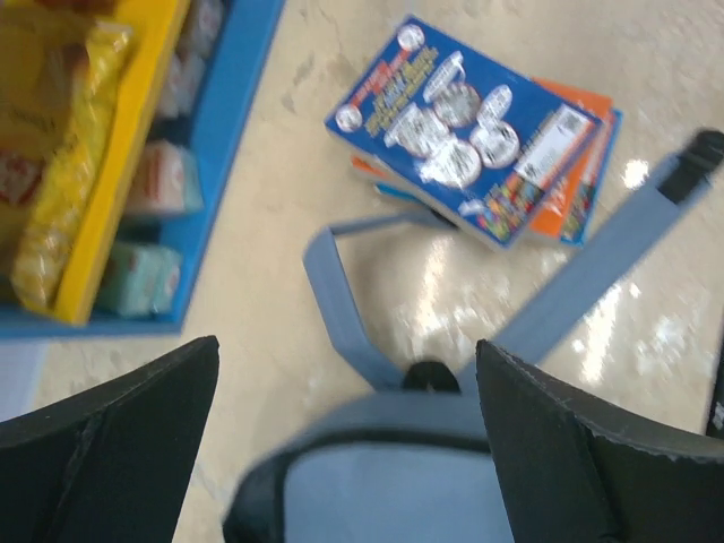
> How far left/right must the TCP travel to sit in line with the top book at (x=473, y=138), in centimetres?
9.7 centimetres to the right.
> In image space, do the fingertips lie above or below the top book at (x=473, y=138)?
Below.
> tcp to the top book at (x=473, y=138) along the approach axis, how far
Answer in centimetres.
~24.8 centimetres.
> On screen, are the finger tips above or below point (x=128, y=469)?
Above.
